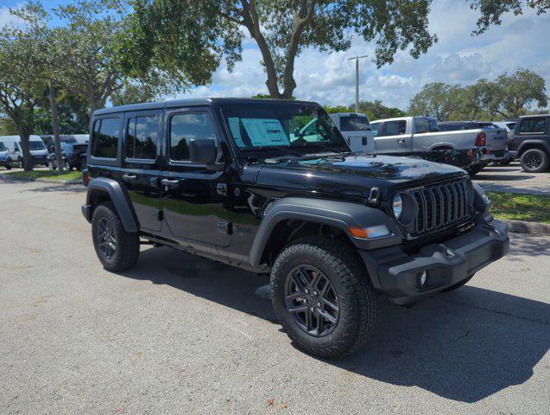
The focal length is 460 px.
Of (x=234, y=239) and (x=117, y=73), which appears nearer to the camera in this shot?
(x=234, y=239)

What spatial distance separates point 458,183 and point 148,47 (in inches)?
355

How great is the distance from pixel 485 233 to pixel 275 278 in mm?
1742

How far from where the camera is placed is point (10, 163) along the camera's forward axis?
99.1 ft

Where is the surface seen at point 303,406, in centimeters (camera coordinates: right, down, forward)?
(17, 120, 277)

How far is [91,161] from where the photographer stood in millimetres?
5914

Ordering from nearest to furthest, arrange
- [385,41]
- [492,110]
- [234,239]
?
[234,239] < [385,41] < [492,110]

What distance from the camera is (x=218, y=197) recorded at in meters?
4.02

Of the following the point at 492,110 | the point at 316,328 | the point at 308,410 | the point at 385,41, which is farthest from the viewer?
the point at 492,110

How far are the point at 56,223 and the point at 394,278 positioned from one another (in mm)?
8297

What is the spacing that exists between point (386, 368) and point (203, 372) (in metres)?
1.28

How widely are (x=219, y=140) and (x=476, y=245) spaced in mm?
2247

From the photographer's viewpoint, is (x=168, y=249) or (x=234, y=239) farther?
(x=168, y=249)

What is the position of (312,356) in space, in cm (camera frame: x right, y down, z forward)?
(27, 110, 339)

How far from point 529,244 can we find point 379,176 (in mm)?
4332

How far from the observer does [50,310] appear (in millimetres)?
4438

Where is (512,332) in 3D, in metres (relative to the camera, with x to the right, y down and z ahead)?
(1.90, 1.00, 3.67)

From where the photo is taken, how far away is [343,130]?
13.2 metres

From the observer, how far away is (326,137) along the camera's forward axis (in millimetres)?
4801

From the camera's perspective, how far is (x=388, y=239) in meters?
3.00

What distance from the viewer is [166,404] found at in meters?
2.84

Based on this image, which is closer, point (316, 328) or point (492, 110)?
point (316, 328)

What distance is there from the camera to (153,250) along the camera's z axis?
6703 mm
